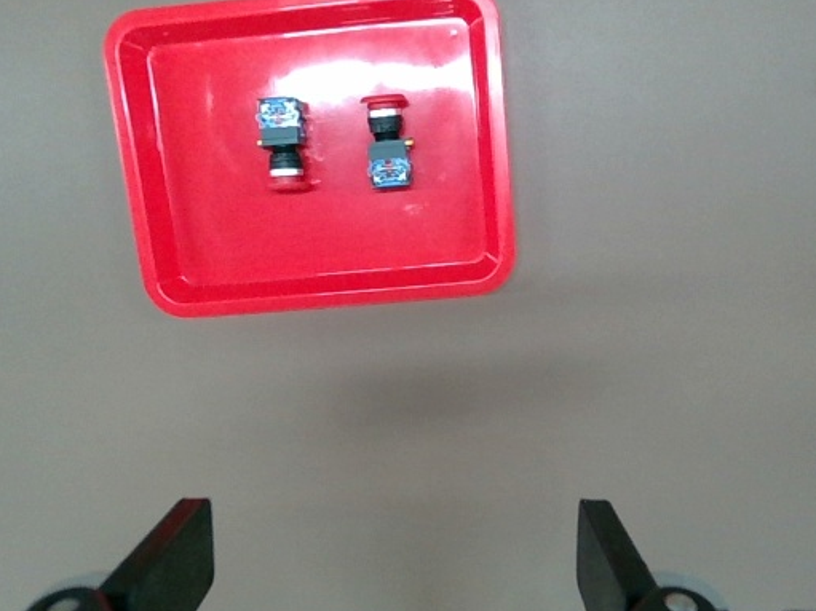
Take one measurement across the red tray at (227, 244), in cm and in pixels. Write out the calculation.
Actual span ≈ 33.1 cm
Opposite edges: (124, 167), (505, 132)
Apparent span = √((505 − 124)² + (167 − 132)²) = 383 px
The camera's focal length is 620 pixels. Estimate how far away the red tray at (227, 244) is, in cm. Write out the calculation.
Depth = focal length × actual span / apparent span = 620 × 33.1 / 383 = 53.6 cm
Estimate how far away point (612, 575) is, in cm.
11.9
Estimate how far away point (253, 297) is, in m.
0.556
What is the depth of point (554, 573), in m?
0.626
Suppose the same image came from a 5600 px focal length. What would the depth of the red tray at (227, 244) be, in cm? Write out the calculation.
Depth = focal length × actual span / apparent span = 5600 × 33.1 / 383 = 484.0 cm
